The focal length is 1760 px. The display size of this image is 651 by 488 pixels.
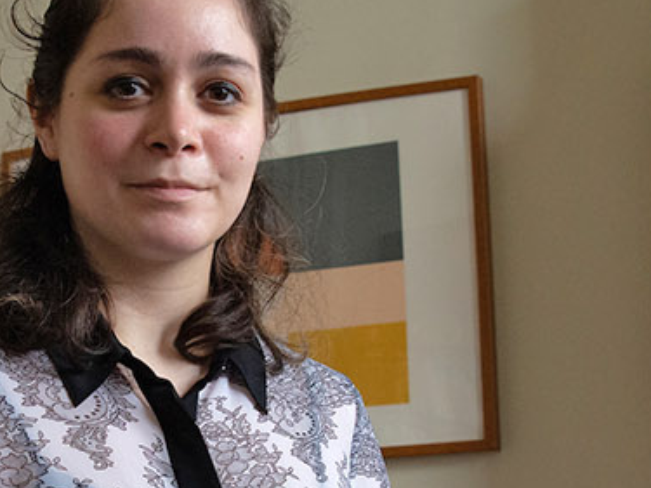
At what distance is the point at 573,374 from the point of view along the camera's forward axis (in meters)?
2.91

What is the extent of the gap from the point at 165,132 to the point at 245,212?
0.82ft

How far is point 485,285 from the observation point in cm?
296

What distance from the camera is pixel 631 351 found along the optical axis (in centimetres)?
288

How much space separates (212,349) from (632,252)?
183 centimetres

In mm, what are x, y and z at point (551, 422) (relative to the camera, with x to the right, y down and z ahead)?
(368, 294, 2917)

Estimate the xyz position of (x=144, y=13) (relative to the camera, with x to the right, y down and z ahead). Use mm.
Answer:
(-117, -149, 1136)

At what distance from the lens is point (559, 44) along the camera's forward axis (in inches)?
119

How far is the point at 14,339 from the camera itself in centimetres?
110

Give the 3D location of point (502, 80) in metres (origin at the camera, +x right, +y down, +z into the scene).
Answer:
(0.30, -0.28, 3.04)

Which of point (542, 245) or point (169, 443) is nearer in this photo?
point (169, 443)

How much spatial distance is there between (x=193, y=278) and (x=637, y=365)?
1.80 m

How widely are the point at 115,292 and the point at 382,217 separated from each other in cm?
192

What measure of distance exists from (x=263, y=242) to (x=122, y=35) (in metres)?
0.26

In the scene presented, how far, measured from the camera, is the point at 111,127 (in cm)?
110

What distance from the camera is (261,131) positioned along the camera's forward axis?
3.87 feet

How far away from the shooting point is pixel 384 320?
3022 mm

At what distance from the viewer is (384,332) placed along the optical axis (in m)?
3.02

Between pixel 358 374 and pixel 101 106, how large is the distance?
1952mm
